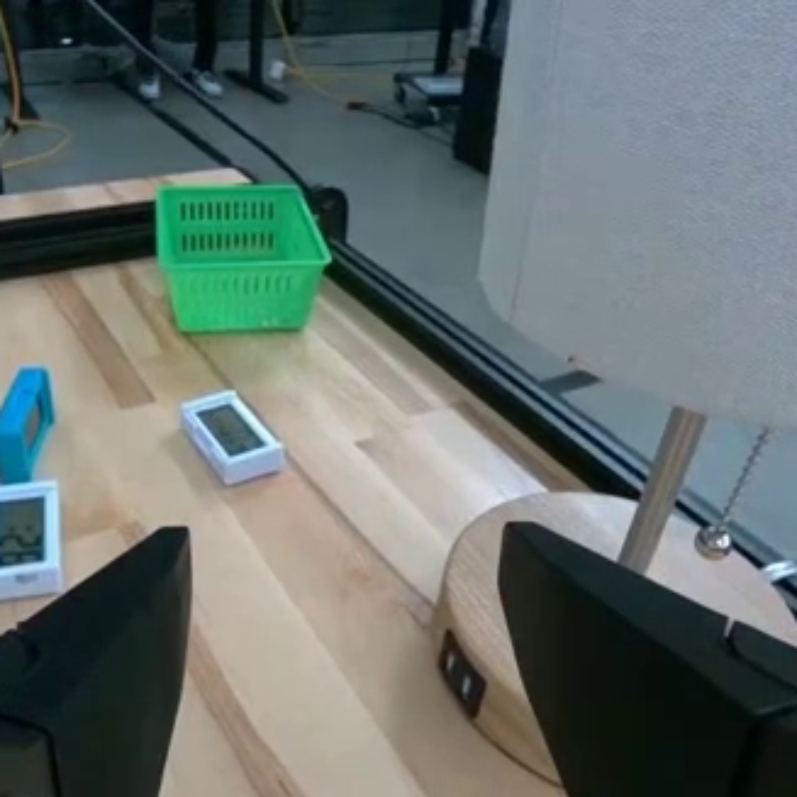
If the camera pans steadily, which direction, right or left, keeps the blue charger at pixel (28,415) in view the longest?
Left.
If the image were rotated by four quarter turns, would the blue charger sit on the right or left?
Left.
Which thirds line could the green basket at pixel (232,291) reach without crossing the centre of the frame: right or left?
Left.
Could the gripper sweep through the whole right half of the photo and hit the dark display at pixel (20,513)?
No.
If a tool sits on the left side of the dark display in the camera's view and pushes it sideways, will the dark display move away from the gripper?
No.
